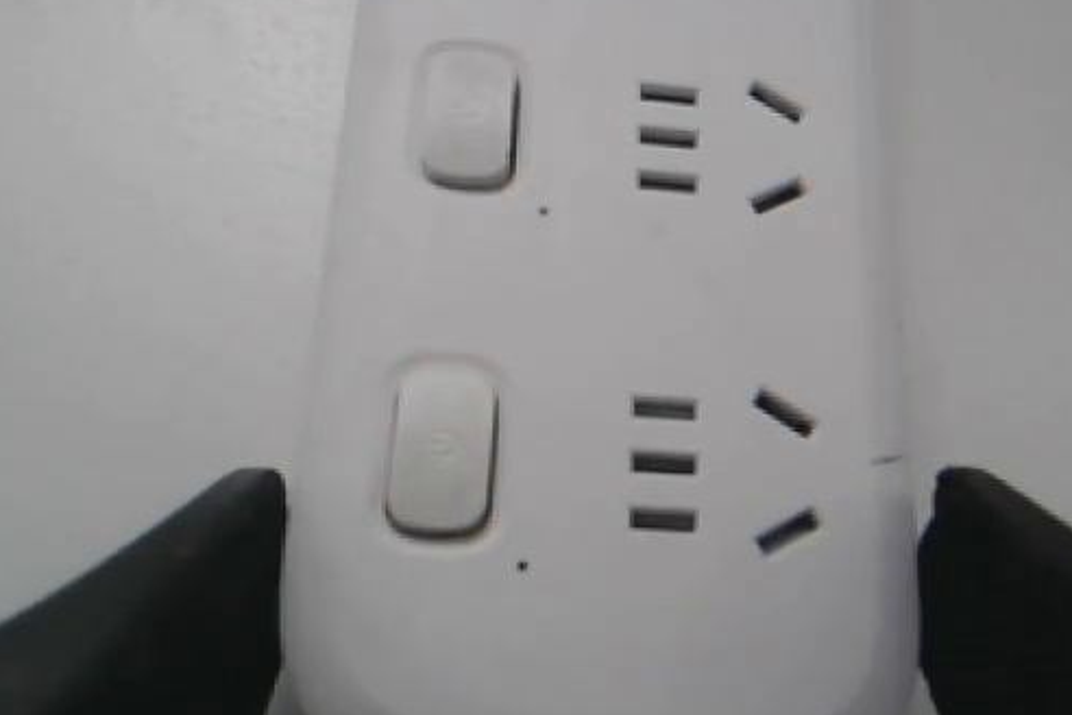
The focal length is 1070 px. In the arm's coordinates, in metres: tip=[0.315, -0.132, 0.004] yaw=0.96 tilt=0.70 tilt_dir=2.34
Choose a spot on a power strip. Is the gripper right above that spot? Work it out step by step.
Power strip: at (602, 543)
Spot straight below the gripper: (616, 590)
Offset right in the picture ~ -0.003 m
Offset up in the picture ~ 0.004 m
Picture right, in the arm's axes = (cos(yaw), sin(yaw)) = (cos(0.96), sin(0.96)) = (0.574, 0.819)
Picture up, in the arm's axes = (-sin(yaw), cos(yaw)) = (-0.819, 0.574)
Move = offset right * picture right + offset up * picture up = -0.003 * (0.574, 0.819) + 0.004 * (-0.819, 0.574) = (-0.005, 0.000) m
New position = tip + move = (0.315, -0.132) + (-0.005, 0.000) = (0.310, -0.132) m
Distance to move = sqrt((-0.005)**2 + 0.000**2) = 0.005 m
Lined up (within 0.02 m)? 0.005 < 0.02, so yes
